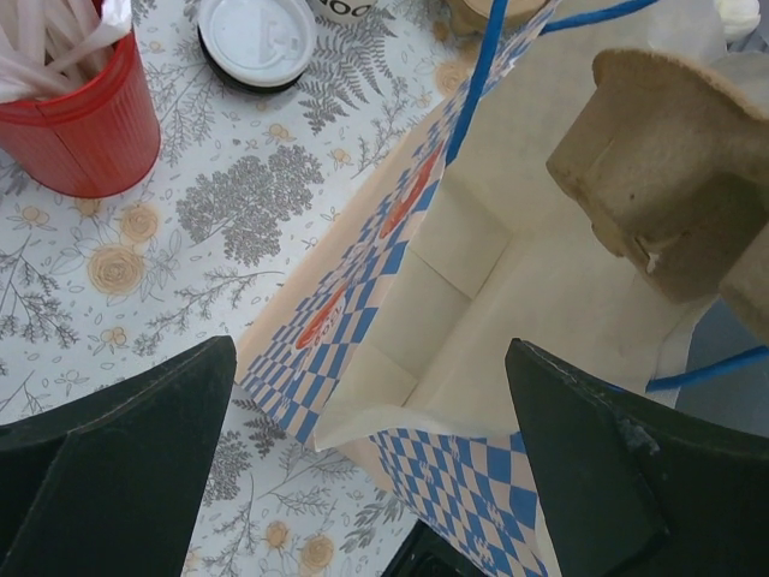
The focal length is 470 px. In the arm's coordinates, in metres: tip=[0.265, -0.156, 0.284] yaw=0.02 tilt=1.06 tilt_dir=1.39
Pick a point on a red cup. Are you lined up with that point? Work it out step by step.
Red cup: pixel (87, 143)
Going straight down, the gripper lands at: (269, 358)
Gap right in the image ≈ -0.126 m
Gap up in the image ≈ 0.124 m
Image right, in the arm's axes = (cos(yaw), sin(yaw)) = (cos(0.02), sin(0.02)) = (1.000, 0.020)
Image up, in the arm's axes = (-sin(yaw), cos(yaw)) = (-0.020, 1.000)
Move = gap right × image right + gap up × image up = -0.126 × (1.000, 0.020) + 0.124 × (-0.020, 1.000) = (-0.128, 0.121) m
Target = tip + move = (0.265, -0.156) + (-0.128, 0.121) = (0.137, -0.035) m
Length of the move = √((-0.128)² + 0.121²) = 0.176 m
Lined up (within 0.02 m)? 0.176 ≥ 0.02, so no
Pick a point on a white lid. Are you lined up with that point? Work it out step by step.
White lid: pixel (260, 41)
Going straight down, the gripper lands at: (269, 358)
Gap right in the image ≈ -0.024 m
Gap up in the image ≈ 0.261 m
Image right, in the arm's axes = (cos(yaw), sin(yaw)) = (cos(0.02), sin(0.02)) = (1.000, 0.020)
Image up, in the arm's axes = (-sin(yaw), cos(yaw)) = (-0.020, 1.000)
Move = gap right × image right + gap up × image up = -0.024 × (1.000, 0.020) + 0.261 × (-0.020, 1.000) = (-0.029, 0.261) m
Target = tip + move = (0.265, -0.156) + (-0.029, 0.261) = (0.236, 0.105) m
Length of the move = √((-0.029)² + 0.261²) = 0.263 m
Lined up (within 0.02 m)? 0.263 ≥ 0.02, so no
